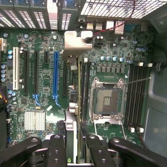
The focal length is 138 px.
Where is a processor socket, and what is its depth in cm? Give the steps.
Pixel: (106, 101)
Edge pixels: (105, 121), (108, 82)
Apparent size = √((108 - 105)² + (121 - 82)²) = 39 px
Actual size ≈ 8.6 cm
Depth = focal length × actual size / apparent size = 138 × 8.6 / 39 = 30.4 cm
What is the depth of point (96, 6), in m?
0.209
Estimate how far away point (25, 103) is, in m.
0.296
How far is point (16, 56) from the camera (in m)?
0.272
